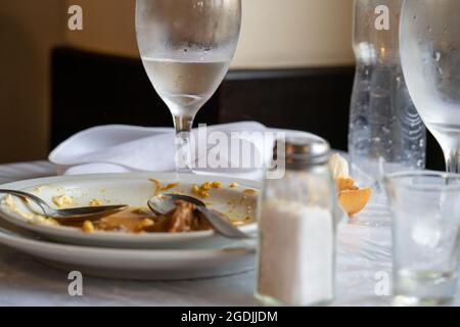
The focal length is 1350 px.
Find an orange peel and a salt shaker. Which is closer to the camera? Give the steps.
Orange peel: at (355, 199), depth ≈ 115.3 cm
Salt shaker: at (299, 228), depth ≈ 87.5 cm
Compare the depths: 87.5 < 115.3
Answer: salt shaker
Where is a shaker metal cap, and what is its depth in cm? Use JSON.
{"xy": [306, 150], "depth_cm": 87.6}
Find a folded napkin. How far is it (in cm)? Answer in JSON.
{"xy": [162, 150], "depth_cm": 138.7}
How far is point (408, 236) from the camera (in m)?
0.90
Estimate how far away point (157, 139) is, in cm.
140.6
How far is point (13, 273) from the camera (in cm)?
97.3
